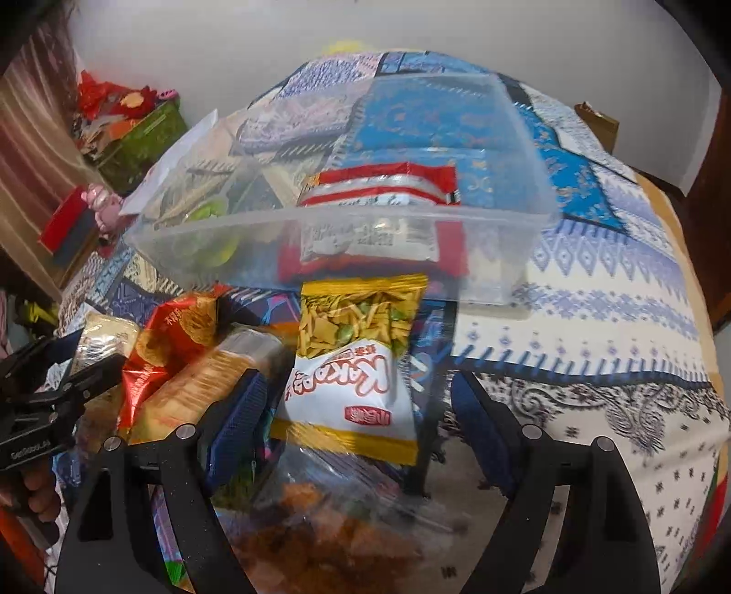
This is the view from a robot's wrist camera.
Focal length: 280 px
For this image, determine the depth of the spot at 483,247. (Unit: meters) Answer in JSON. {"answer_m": 0.103}
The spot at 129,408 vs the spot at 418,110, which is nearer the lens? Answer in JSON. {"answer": "spot at 129,408"}
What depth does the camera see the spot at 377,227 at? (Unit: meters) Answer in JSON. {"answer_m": 0.106}
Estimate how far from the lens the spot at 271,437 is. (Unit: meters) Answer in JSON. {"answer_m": 0.117}
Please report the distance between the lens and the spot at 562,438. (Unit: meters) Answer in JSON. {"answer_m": 0.086}
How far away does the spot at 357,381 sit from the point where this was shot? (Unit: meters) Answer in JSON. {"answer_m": 0.109}
